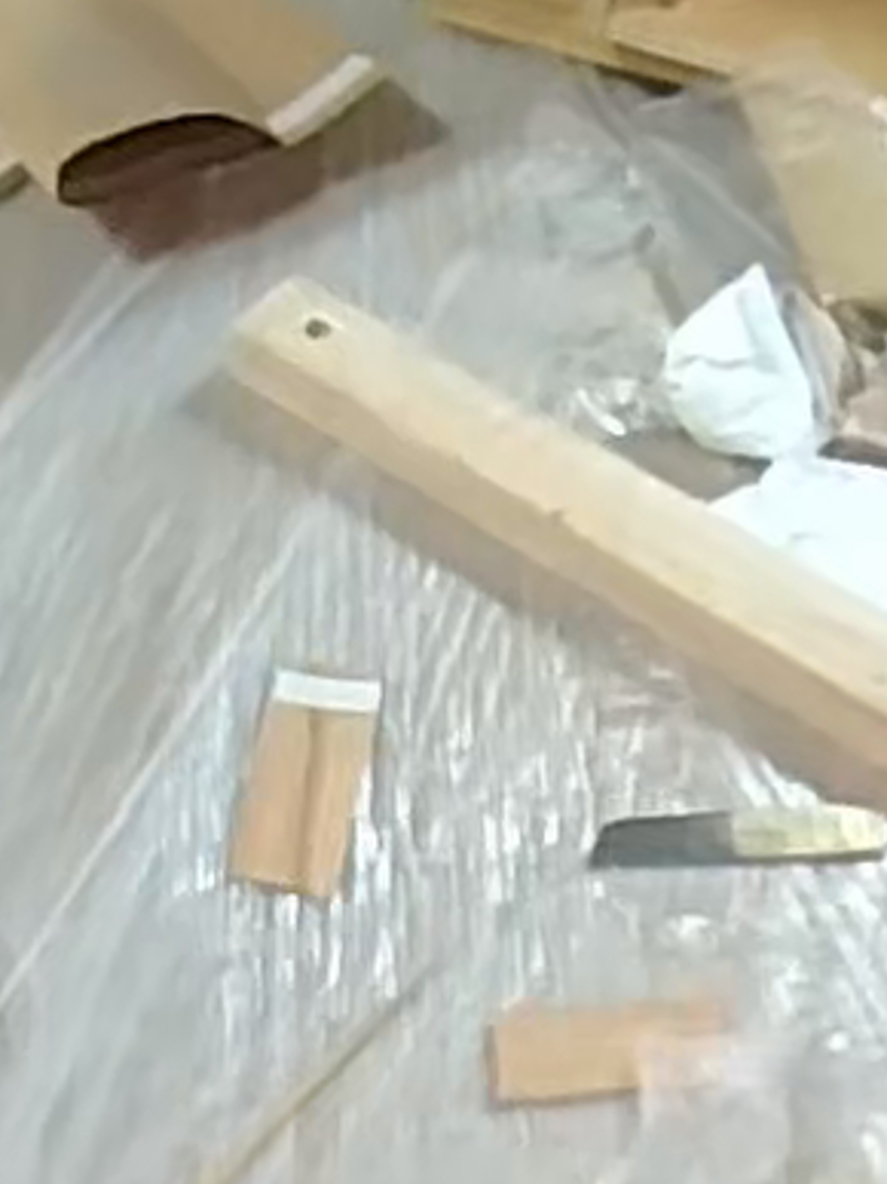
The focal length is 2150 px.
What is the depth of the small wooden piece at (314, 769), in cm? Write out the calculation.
Edges: (330, 673), (279, 892)
Actual span ≈ 6.9 cm
Span in the image = √((330 - 279)² + (892 - 673)²) = 225 px
Distance = focal length · actual span / span in the image = 2150 · 6.9 / 225 = 65.9 cm
